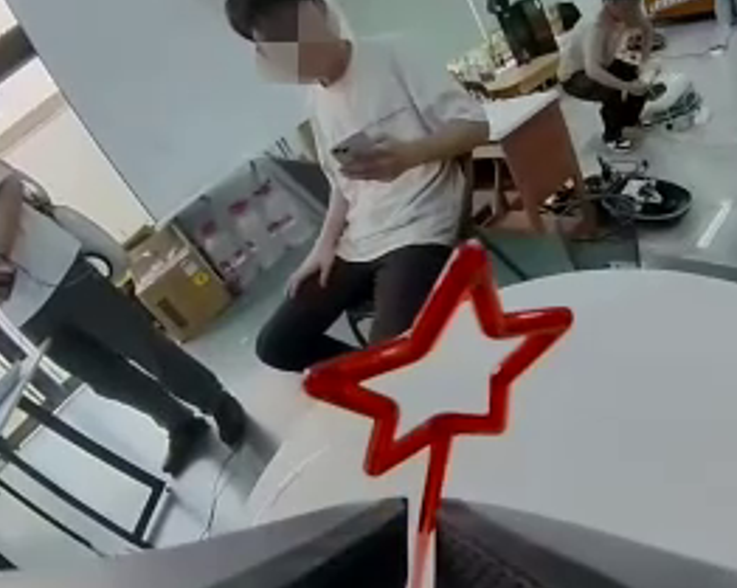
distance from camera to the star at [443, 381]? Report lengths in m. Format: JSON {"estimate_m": 0.4}
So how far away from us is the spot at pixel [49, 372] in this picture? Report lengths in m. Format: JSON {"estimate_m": 3.5}
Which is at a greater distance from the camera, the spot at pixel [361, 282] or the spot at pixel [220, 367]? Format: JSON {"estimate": "spot at pixel [220, 367]"}
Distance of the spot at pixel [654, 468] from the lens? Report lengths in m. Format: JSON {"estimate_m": 0.2}
